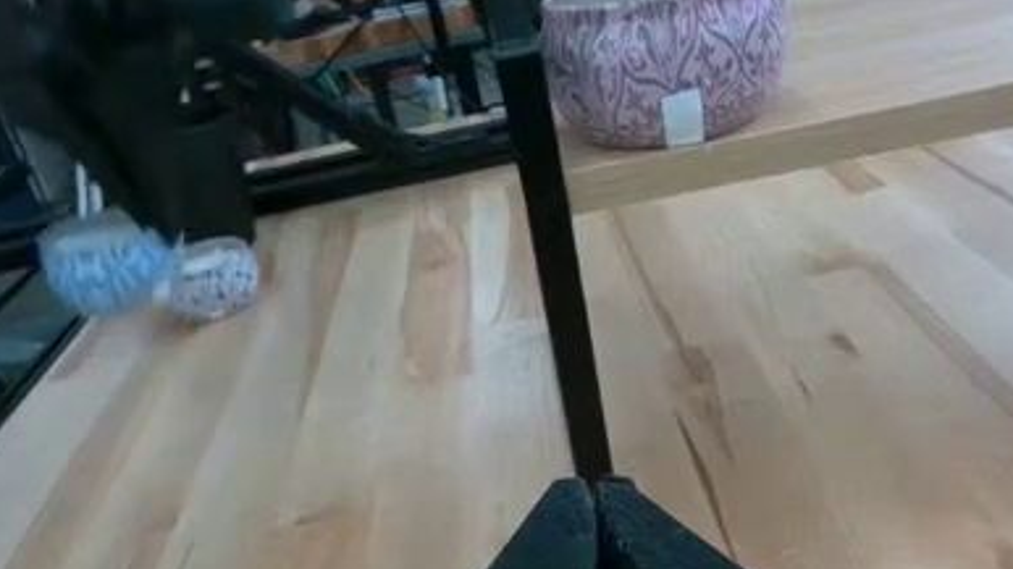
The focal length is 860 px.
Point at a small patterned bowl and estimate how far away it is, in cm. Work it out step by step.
Pixel: (206, 294)
Endpoints: (208, 239), (208, 321)
Apparent span = 321 - 239 = 82 px
Physical span ≈ 5.5 cm
Distance from the camera = focal length · physical span / apparent span = 860 · 5.5 / 82 = 57.7 cm
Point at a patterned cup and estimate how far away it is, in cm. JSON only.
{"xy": [667, 30], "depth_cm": 19.5}
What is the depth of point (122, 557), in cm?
35.9
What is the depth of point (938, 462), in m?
0.314
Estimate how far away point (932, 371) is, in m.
0.361
